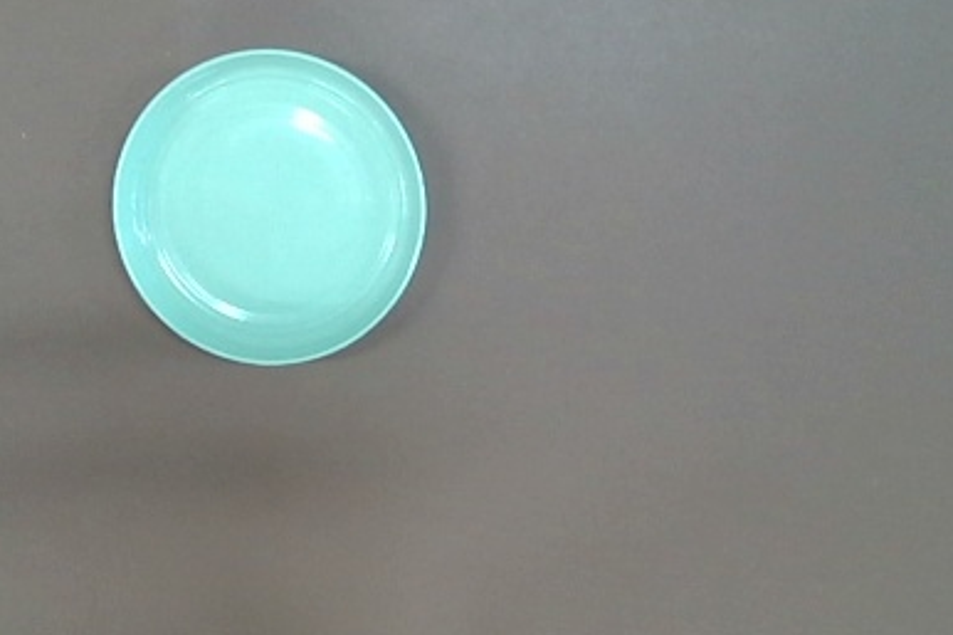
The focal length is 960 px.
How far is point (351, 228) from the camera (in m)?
0.62
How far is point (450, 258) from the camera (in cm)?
63.0
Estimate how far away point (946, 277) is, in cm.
62.1
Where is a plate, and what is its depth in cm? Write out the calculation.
Position in the image: (267, 189)
Endpoints: (270, 50), (270, 364)
Span in the image = 364 - 50 = 314 px
Actual span ~ 19.8 cm
Distance = focal length * actual span / span in the image = 960 * 19.8 / 314 = 60.5 cm
